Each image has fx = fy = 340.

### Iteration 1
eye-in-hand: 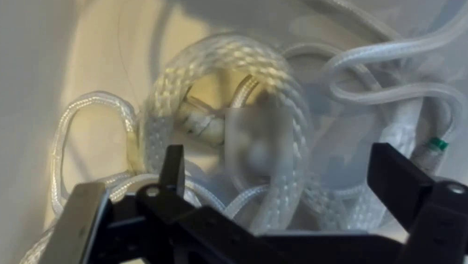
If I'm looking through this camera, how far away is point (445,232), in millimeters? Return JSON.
{"value_mm": 89}
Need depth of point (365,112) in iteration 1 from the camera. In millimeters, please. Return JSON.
{"value_mm": 199}

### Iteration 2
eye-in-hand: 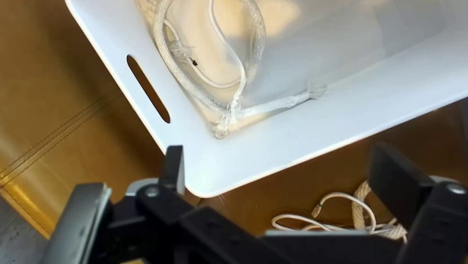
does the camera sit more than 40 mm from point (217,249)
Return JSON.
{"value": true}
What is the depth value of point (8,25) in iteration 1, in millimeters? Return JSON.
{"value_mm": 165}
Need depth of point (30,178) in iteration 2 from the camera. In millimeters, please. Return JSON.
{"value_mm": 317}
